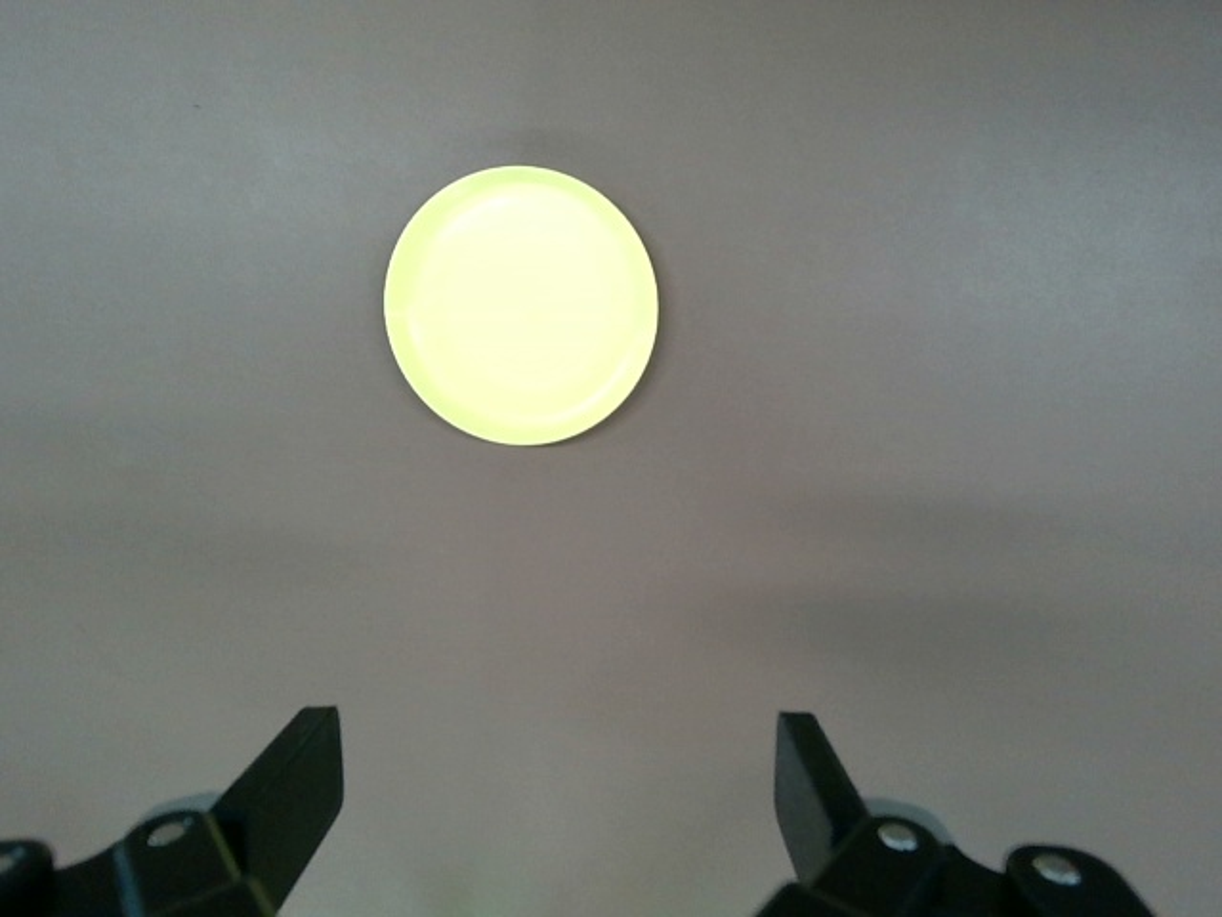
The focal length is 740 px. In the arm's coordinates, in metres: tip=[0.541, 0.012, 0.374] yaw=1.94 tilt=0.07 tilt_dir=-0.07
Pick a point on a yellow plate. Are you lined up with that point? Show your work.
Yellow plate: at (520, 277)
Where the gripper would land: (610, 452)
Error right in the image ~ -0.060 m
Error up in the image ~ 0.122 m
Image right, in the arm's axes = (cos(yaw), sin(yaw)) = (cos(1.94), sin(1.94)) = (-0.361, 0.933)
Image up, in the arm's axes = (-sin(yaw), cos(yaw)) = (-0.933, -0.361)
Move = error right * image right + error up * image up = -0.060 * (-0.361, 0.933) + 0.122 * (-0.933, -0.361) = (-0.092, -0.100) m
Target = tip + move = (0.541, 0.012) + (-0.092, -0.100) = (0.449, -0.088) m
Length of the move = sqrt((-0.092)**2 + (-0.100)**2) = 0.136 m
Lined up (within 0.02 m)? 0.136 >= 0.02, so no
